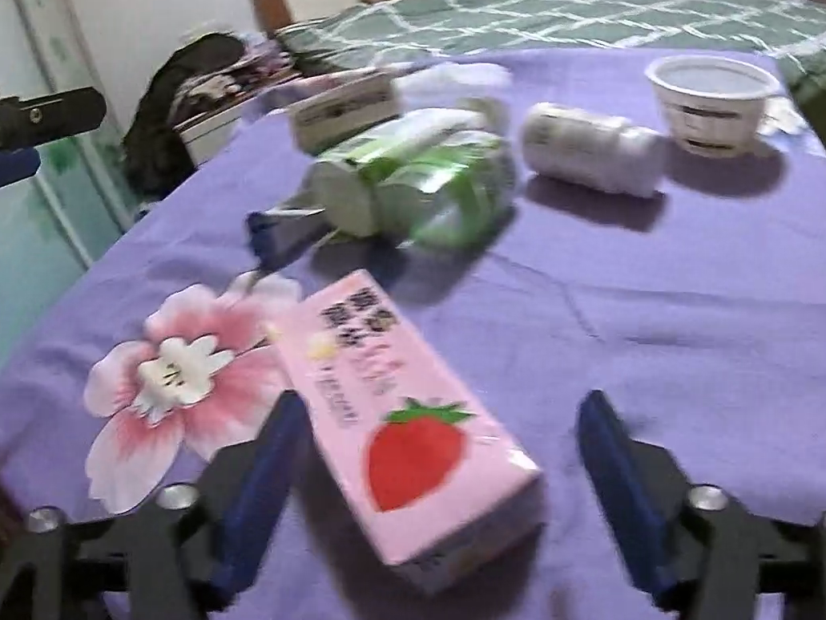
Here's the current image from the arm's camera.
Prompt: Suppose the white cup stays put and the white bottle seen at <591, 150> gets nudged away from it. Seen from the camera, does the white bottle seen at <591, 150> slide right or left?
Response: left

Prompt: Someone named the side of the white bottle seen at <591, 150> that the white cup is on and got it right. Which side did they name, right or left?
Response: right

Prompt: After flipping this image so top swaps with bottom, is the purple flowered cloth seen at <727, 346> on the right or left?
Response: right

